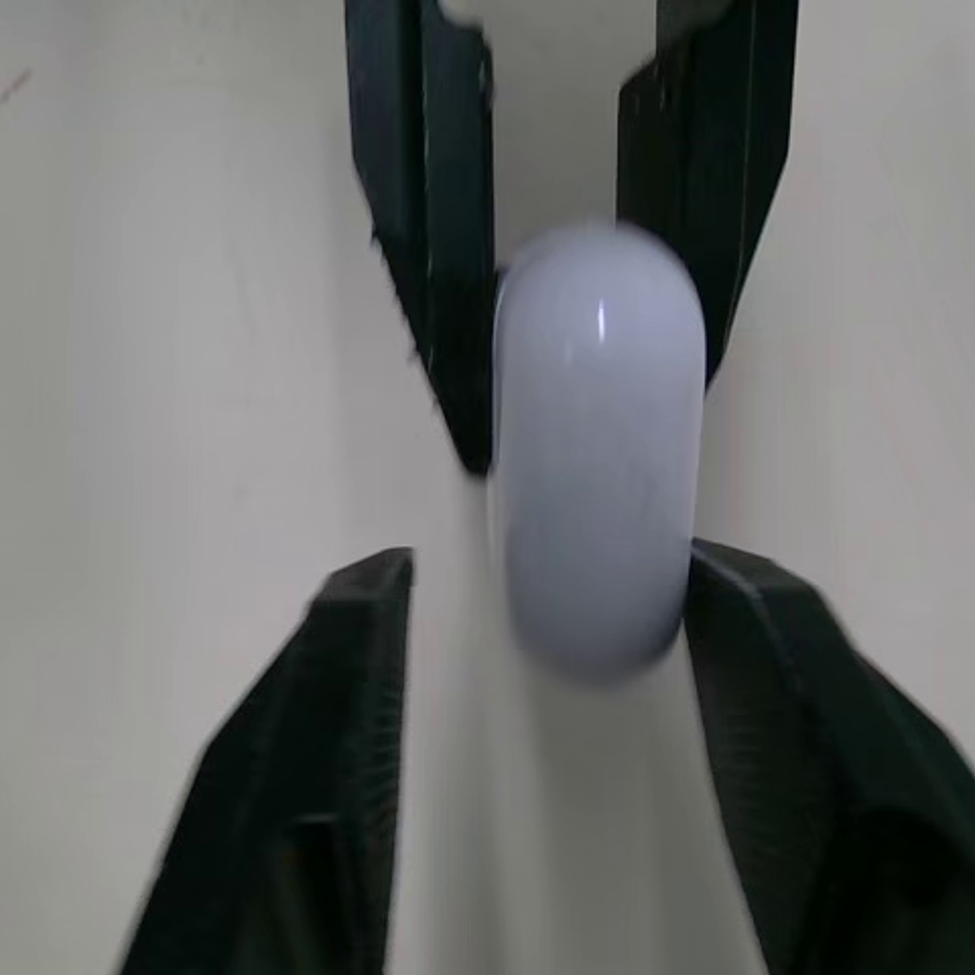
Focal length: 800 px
The width of the earbud is 2.2 centimeters.
The z-distance from the camera to the earbud is 7.9 centimeters.
End to end, the earbud spans about 4.9 centimeters.
